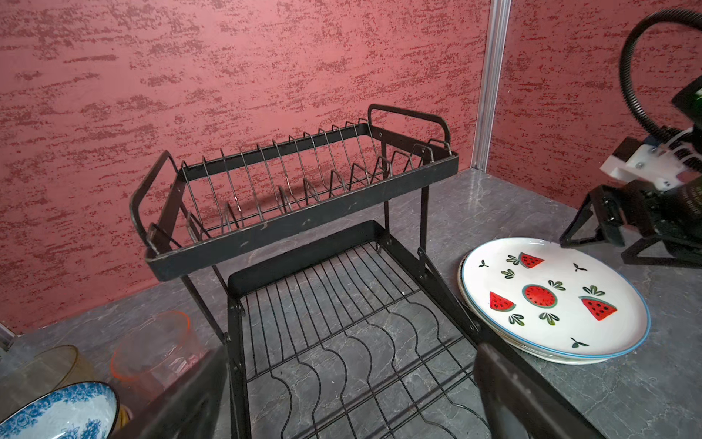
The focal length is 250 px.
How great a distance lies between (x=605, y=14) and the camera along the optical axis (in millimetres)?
472

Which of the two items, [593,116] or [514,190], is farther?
[514,190]

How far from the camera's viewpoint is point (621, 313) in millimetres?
322

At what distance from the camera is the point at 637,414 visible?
26.5 cm

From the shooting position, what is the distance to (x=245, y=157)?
34.3cm

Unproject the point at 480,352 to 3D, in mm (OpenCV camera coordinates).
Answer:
(47, 45, 90)

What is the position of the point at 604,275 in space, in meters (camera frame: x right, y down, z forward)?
(0.366, 0.076, 0.362)

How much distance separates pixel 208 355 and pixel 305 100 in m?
0.519

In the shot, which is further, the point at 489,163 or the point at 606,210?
the point at 489,163

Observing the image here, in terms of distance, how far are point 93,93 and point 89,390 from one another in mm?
397

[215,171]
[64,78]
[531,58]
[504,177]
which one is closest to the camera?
[215,171]

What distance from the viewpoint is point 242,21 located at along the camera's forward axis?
424mm

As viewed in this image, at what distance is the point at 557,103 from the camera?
0.585m

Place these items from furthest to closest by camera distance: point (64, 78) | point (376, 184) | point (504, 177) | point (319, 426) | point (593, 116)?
point (504, 177) > point (593, 116) > point (64, 78) > point (319, 426) > point (376, 184)

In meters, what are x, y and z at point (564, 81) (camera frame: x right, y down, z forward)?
(0.480, -0.290, 0.559)

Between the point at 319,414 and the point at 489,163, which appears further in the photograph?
the point at 489,163

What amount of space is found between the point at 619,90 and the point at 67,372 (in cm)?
97.9

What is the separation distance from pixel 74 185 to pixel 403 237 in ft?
2.006

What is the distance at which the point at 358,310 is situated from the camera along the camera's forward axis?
38.4 cm

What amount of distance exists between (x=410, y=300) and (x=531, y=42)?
2.120 ft

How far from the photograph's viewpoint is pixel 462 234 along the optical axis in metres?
0.535

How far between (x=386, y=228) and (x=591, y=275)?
30.9cm

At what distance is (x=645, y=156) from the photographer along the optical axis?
0.996 ft
